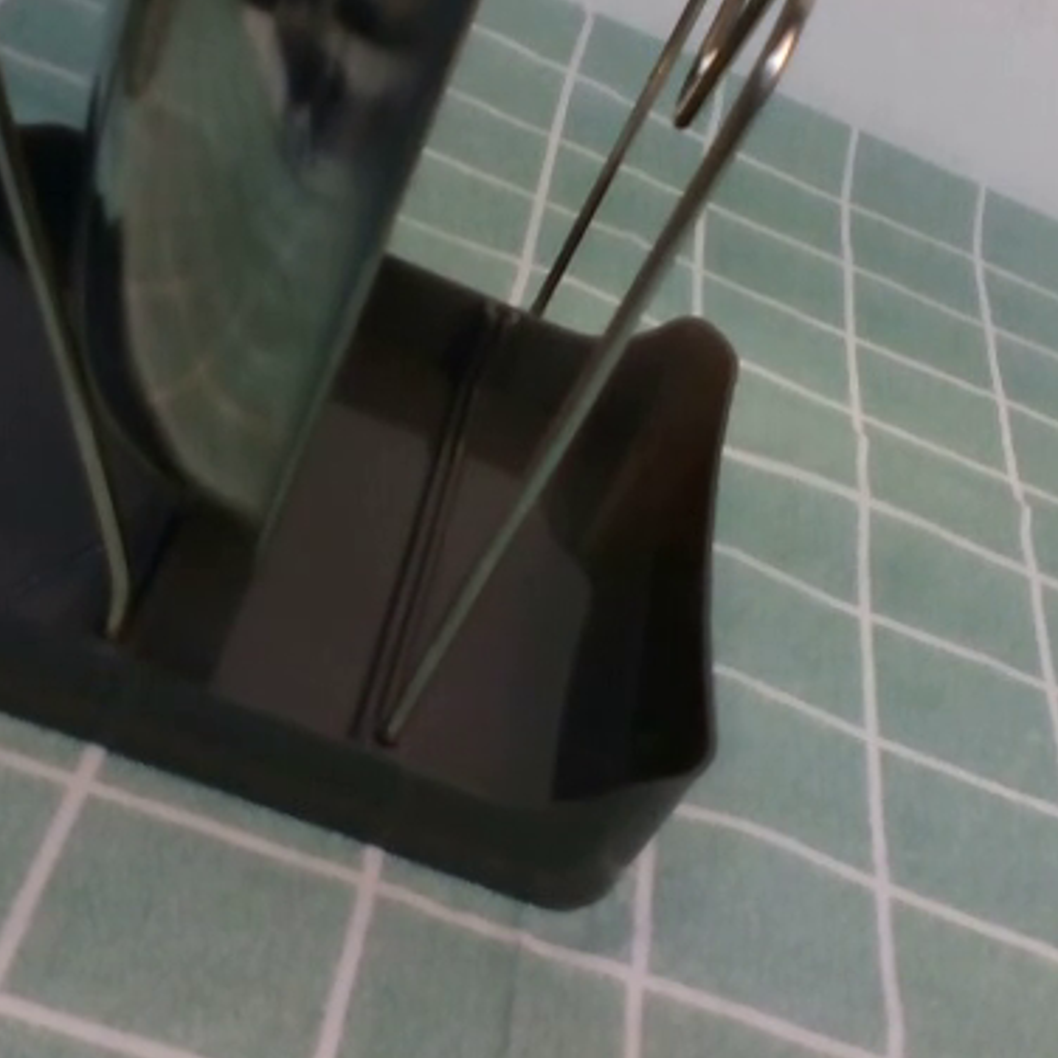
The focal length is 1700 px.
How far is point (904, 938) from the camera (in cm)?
33.1
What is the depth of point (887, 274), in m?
0.518
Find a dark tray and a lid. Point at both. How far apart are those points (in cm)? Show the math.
Dark tray: at (552, 738), depth ~ 32.9 cm
Lid: at (285, 119), depth ~ 18.7 cm
Difference in the image plane ~ 9.0 cm
Depth difference = 32.9 - 18.7 = 14.2 cm
Straight-line distance = sqrt(difference in the image plane**2 + depth difference**2) = sqrt(9.0**2 + 14.2**2) = 16.8 cm
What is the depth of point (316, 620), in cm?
32.6
